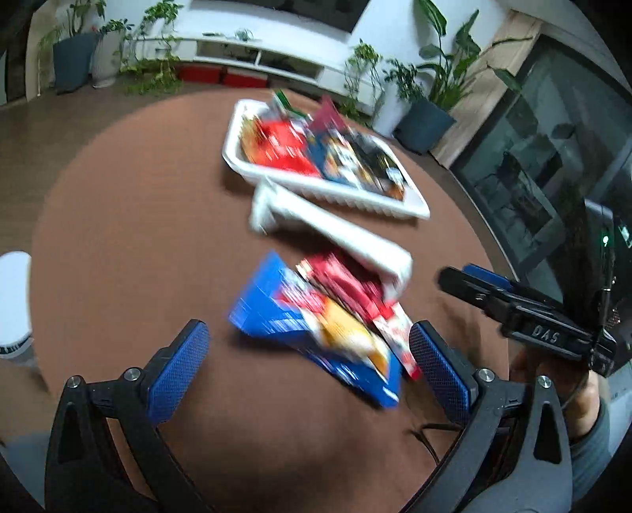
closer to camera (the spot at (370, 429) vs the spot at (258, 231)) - the spot at (370, 429)
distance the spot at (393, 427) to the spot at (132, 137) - 42.1 cm
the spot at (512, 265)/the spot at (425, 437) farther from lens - the spot at (512, 265)
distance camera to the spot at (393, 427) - 14.9 cm
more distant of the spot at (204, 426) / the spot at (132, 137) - the spot at (132, 137)
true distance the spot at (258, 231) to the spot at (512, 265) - 297.5 cm
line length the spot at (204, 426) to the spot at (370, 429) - 11.5 cm
